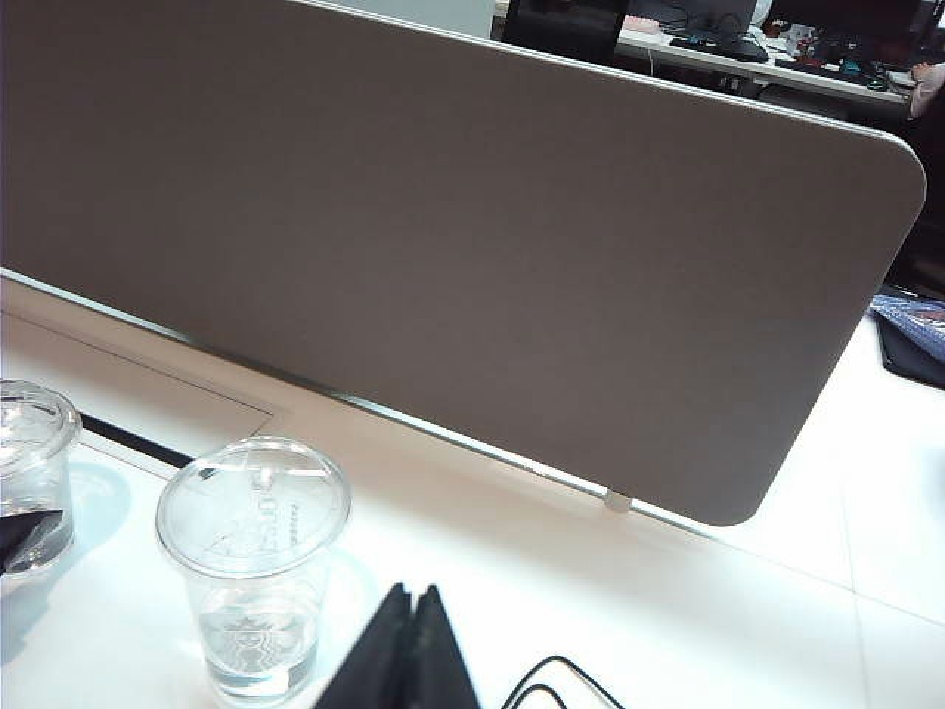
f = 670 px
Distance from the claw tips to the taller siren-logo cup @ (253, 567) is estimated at 252 millimetres.
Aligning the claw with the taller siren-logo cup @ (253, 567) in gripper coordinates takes 102 millimetres left and 172 millimetres down.
